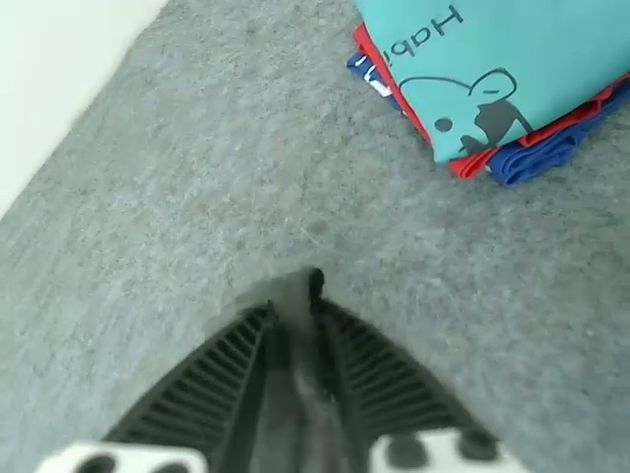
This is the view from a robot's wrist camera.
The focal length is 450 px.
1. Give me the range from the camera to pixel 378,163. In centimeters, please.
27.1 cm
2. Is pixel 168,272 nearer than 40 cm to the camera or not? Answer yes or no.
yes
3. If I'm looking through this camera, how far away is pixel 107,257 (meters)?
0.289 m
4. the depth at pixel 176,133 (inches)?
11.7 in
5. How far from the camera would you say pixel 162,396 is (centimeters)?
9.1 cm
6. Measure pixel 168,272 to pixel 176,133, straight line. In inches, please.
3.6 in
